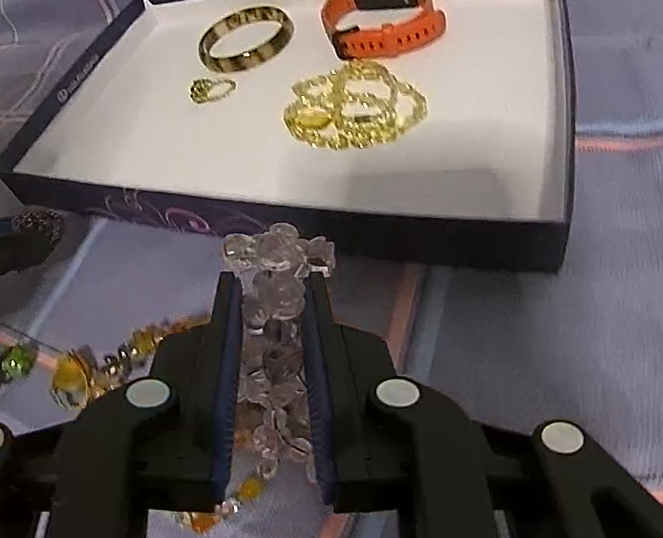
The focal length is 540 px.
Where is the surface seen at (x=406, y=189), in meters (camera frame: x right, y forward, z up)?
(0.032, 0.227, 0.033)

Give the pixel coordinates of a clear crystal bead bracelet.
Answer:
[276, 265]

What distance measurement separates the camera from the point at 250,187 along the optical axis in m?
0.251

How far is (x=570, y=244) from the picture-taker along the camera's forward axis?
193 mm

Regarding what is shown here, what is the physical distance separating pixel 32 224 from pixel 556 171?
239mm

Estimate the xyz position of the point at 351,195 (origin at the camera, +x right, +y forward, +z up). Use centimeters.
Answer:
(0.9, 23.3, 3.2)

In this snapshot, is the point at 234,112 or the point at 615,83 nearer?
the point at 615,83

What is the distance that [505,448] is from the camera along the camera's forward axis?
7.9 centimetres

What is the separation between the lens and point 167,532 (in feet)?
0.544

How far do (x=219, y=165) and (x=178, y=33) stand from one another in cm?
15.7

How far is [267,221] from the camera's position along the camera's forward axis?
212 millimetres

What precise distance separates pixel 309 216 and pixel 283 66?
13.8 centimetres

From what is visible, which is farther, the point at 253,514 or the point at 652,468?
the point at 253,514

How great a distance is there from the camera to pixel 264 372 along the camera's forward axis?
0.131 metres

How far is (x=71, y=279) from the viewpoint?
24.6cm

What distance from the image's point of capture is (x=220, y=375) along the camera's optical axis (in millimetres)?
86

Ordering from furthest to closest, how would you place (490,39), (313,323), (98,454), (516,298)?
(490,39) > (516,298) > (313,323) > (98,454)

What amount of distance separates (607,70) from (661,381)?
6.32 inches
